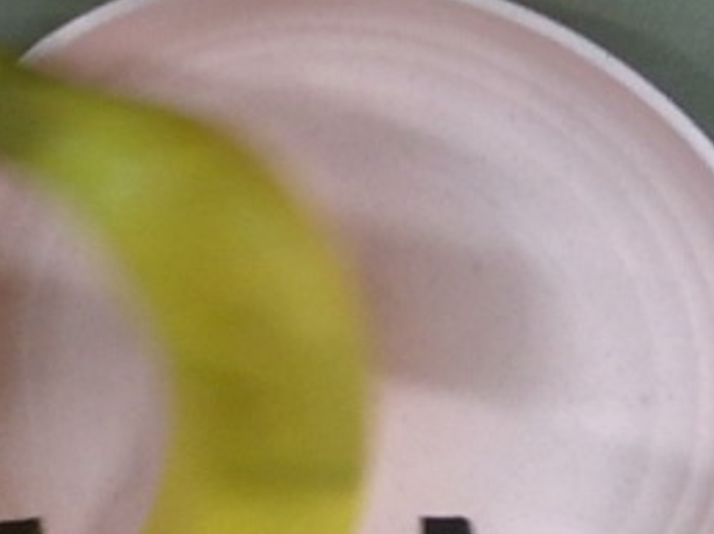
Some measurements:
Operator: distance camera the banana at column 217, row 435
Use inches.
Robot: It's about 8.4 inches away.
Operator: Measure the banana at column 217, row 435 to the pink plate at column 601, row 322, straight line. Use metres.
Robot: 0.080 metres
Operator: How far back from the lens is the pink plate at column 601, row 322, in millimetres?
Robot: 220 millimetres from the camera.
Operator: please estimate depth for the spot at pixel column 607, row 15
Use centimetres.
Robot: 20.9 centimetres or so.
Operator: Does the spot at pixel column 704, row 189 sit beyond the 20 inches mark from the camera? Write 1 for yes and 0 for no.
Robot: 0
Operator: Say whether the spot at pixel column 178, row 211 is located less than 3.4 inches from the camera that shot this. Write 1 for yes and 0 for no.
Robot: 0
